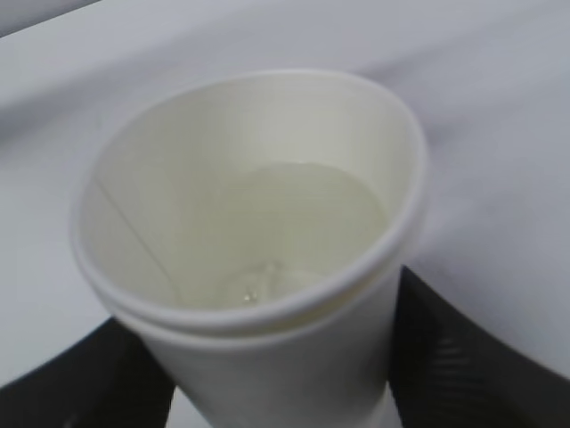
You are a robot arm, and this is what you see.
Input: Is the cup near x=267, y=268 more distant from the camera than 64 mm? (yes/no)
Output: Yes
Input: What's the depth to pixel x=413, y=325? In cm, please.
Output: About 9.2 cm from the camera.
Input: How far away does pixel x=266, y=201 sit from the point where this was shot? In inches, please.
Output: It's 5.3 in away.
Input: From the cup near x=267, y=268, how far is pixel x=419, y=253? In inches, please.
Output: Approximately 3.1 in.
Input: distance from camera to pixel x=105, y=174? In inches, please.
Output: 3.9 in from the camera.
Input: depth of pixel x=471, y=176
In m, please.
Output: Pixel x=471, y=176 sits about 0.220 m away.
